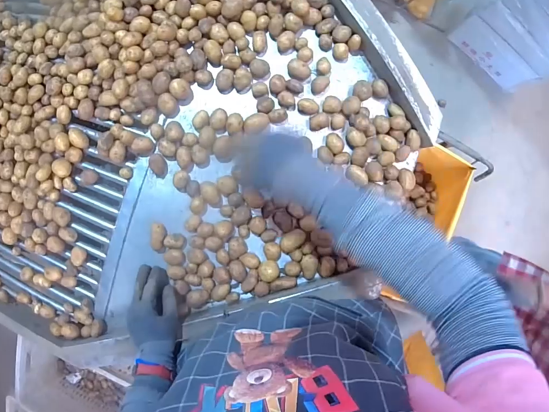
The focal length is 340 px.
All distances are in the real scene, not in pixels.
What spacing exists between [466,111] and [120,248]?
5.144ft

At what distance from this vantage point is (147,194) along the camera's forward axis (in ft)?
1.82

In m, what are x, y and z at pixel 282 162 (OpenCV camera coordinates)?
(0.009, -0.046, 0.360)

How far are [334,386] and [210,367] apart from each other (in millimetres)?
128

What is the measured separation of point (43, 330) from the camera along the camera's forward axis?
0.53 m

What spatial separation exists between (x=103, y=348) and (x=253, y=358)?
1.178 ft

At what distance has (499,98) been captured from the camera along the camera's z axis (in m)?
1.40

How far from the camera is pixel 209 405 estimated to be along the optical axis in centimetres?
24.4

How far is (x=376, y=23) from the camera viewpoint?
502 millimetres

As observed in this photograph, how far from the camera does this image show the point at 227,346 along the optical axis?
0.33m

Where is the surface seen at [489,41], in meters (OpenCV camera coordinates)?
(1.036, -0.803, 1.247)

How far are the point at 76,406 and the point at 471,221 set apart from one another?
6.189 ft

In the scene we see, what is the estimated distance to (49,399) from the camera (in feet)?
2.80

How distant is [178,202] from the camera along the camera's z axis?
1.859ft

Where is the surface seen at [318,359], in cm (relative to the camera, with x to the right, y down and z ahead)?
(3.9, 13.2, 27.2)

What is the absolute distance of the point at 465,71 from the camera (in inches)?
55.02
